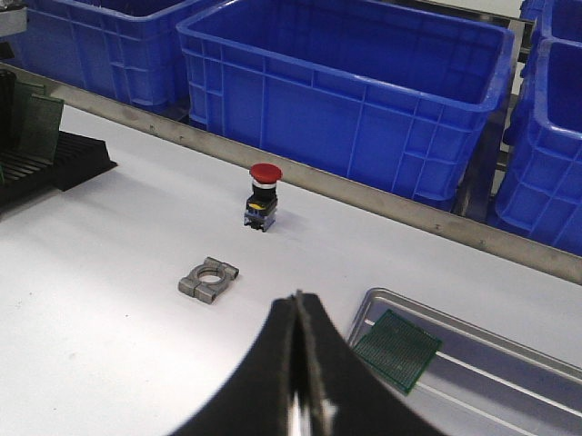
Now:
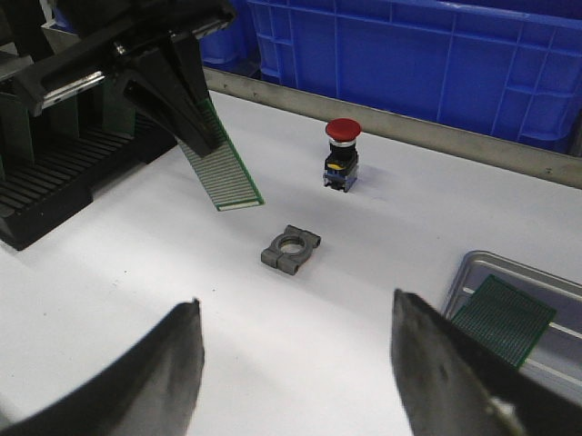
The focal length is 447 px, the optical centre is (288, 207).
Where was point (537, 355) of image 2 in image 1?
[426, 379]
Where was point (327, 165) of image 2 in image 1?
[249, 205]
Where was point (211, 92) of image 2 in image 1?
[137, 131]
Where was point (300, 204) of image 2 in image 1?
[220, 240]
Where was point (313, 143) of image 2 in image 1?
[235, 187]
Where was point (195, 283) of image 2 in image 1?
[106, 308]
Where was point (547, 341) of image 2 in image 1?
[434, 367]
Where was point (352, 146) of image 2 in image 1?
[272, 189]
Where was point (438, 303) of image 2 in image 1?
[344, 332]
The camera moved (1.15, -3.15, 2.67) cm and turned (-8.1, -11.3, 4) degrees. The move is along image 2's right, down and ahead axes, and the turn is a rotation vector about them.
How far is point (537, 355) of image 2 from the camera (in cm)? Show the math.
In image 1: (426, 379)
Lens distortion: small
Corrected for the turn = (426, 379) rotated by (8.1, 11.3, -4) degrees = (532, 308)
Shift in y = 308 − 355 = -47 px
Pixels from centre = 308 − 207 = 101 px
Depth = (focal length × move down − pixels from centre × move ahead) / shift = (447 × (-3.15) − 101 × 2.67) / (-47) = (-1408.05 − 269.67) / (-47) = -1677.72 / (-47) = 35.7 cm
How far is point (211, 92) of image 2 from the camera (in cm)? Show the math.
In image 1: (137, 131)
Lens distortion: small
Corrected for the turn = (137, 131) rotated by (8.1, 11.3, -4) degrees = (220, 77)
Shift in y = 77 − 92 = -15 px
Pixels from centre = 77 − 207 = -130 px
Depth = (focal length × move down − pixels from centre × move ahead) / shift = (447 × (-3.15) − (-130) × 2.67) / (-15) = (-1408.05 − (-347.1)) / (-15) = -1060.95 / (-15) = 70.7 cm
